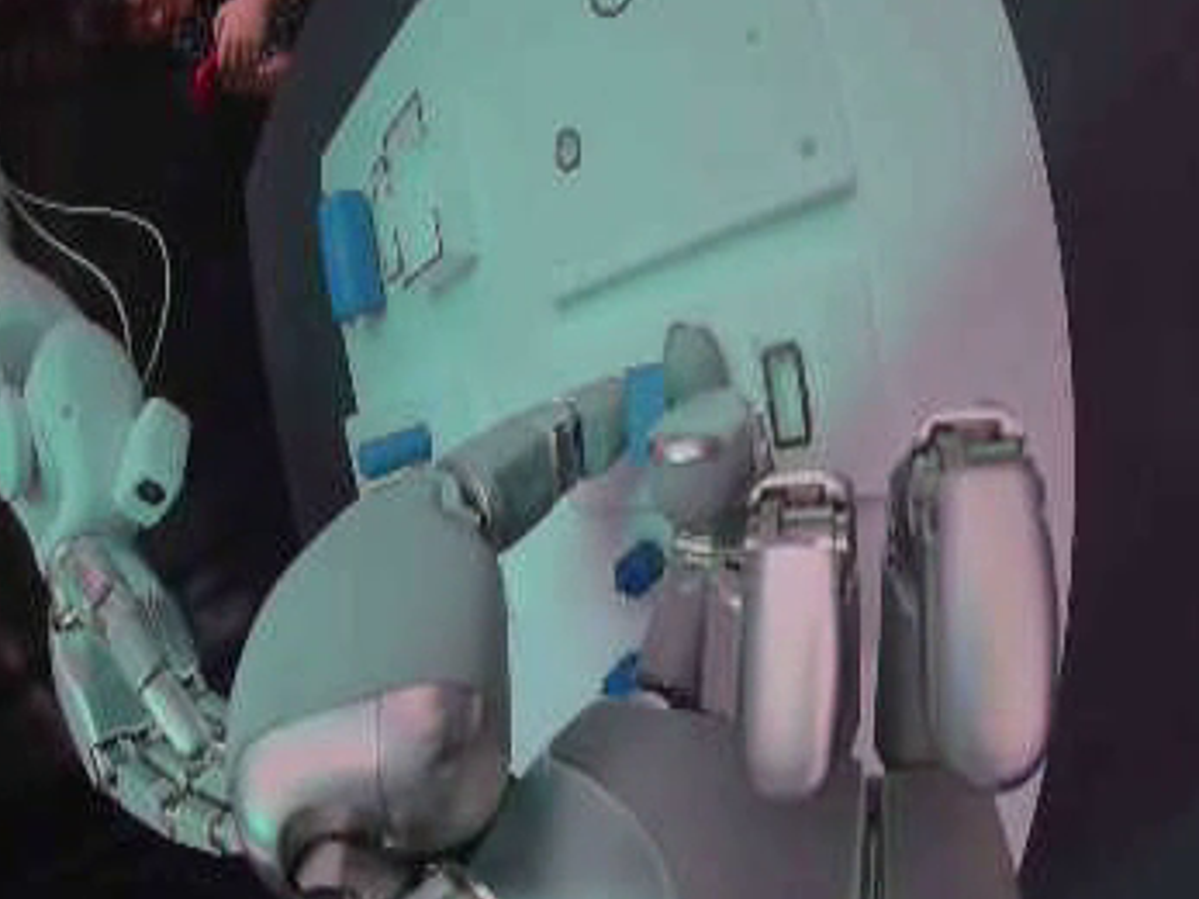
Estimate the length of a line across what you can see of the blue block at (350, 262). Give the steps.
True span ≈ 6.2 cm
Edge pixels: (341, 191), (358, 315)
Span in pixels = √((358 - 341)² + (315 - 191)²) = 125 px
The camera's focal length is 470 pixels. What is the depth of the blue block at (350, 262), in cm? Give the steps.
Distance from the camera = focal length · true span / span in pixels = 470 · 6.2 / 125 = 23.3 cm
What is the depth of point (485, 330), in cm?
20.4
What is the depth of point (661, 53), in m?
0.127
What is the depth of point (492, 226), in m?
0.192
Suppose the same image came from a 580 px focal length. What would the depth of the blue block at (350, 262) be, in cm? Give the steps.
Distance from the camera = focal length · true span / span in pixels = 580 · 6.2 / 125 = 28.8 cm
